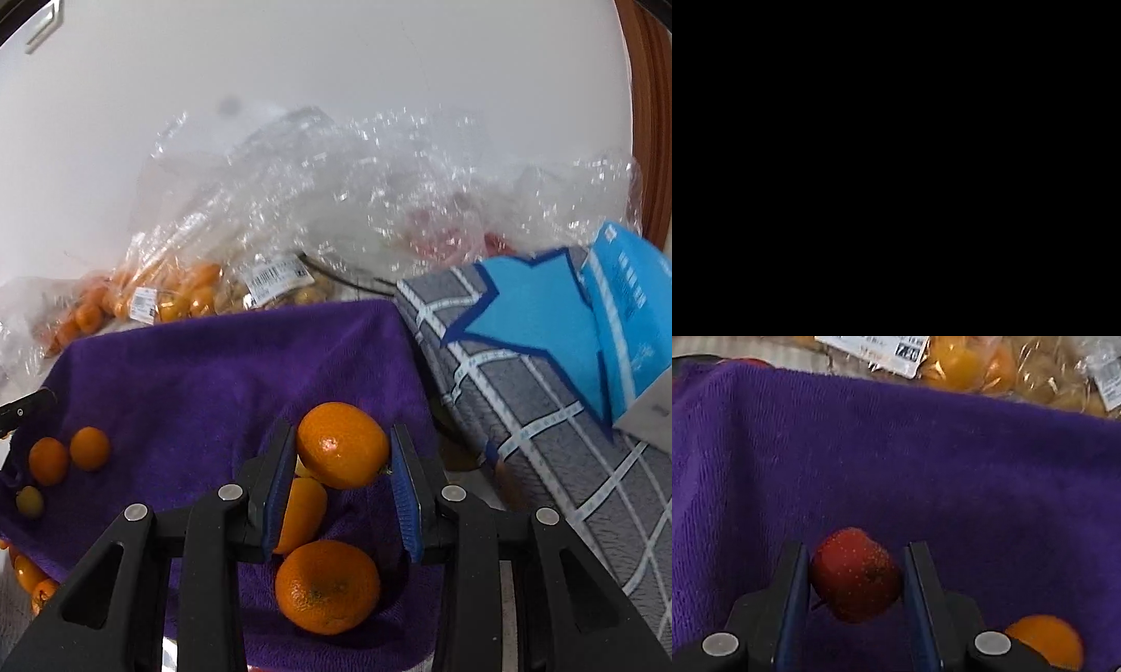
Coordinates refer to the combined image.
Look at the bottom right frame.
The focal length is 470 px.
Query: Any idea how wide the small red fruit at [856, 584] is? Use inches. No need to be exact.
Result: About 1in, judging by the image.
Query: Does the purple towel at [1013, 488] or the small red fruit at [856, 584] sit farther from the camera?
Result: The more distant is the purple towel.
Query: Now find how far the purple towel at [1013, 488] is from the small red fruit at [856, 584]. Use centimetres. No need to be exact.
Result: About 13cm.
